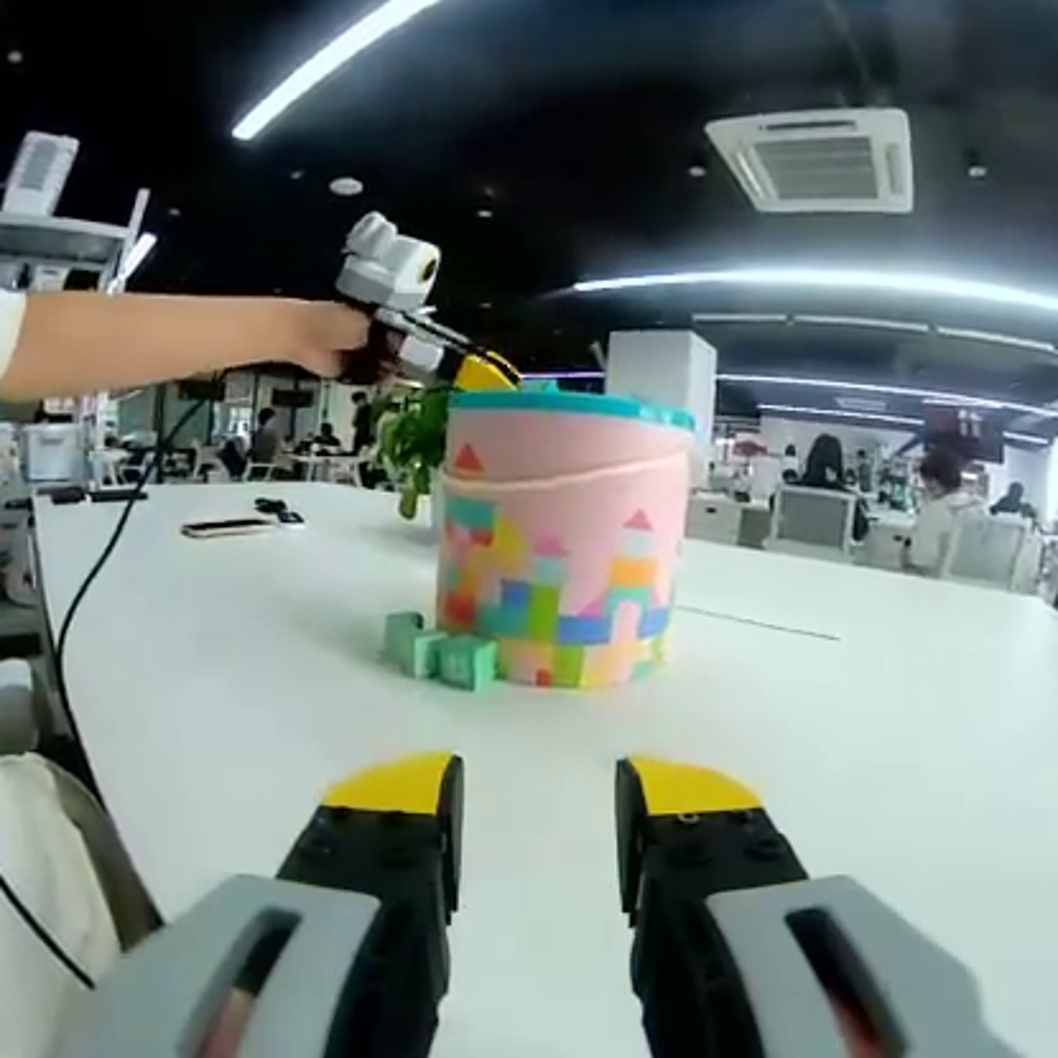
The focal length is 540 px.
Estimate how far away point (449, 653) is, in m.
0.356
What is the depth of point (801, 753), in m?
0.268
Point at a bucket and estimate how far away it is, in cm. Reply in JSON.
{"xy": [564, 483], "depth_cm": 34.7}
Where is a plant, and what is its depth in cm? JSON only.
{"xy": [411, 416], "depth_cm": 83.8}
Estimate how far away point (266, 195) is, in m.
3.015
